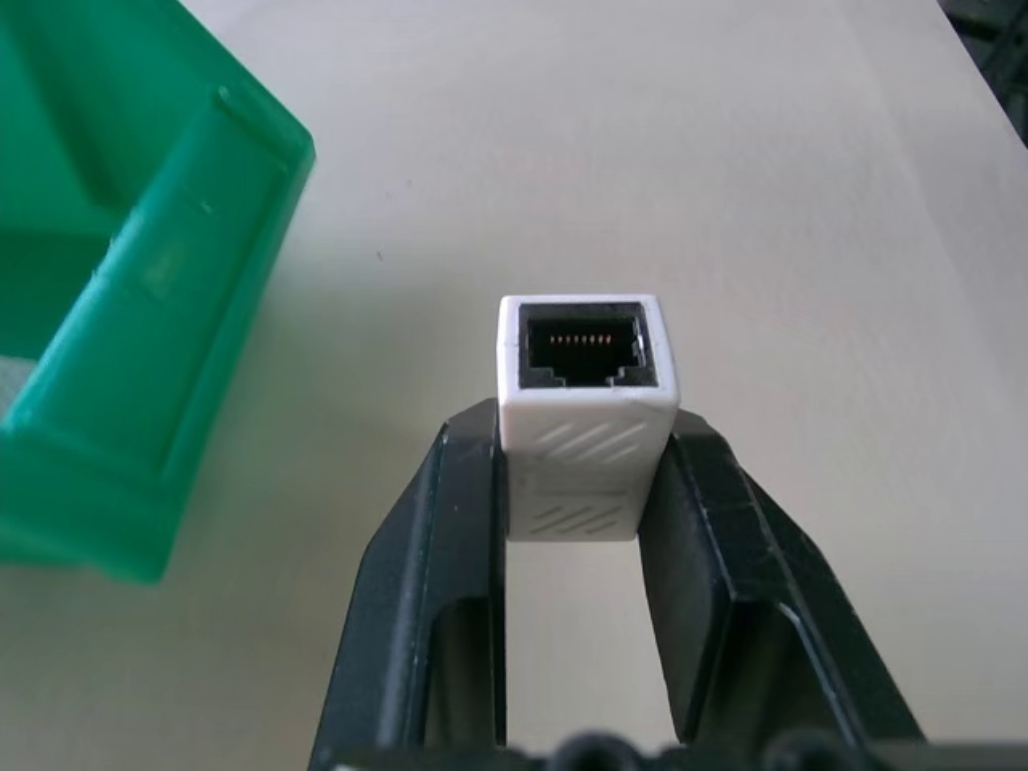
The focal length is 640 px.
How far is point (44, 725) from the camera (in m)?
0.10
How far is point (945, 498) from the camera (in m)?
0.14
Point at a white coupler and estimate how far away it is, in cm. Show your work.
Position in the image: (582, 412)
Opposite edges: (500, 417), (675, 417)
Size in pixels = 675 - 500 = 175 px
Real size: about 2.0 cm
Distance from the camera = focal length * real size / size in pixels = 640 * 2.0 / 175 = 7.3 cm
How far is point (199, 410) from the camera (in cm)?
11.3
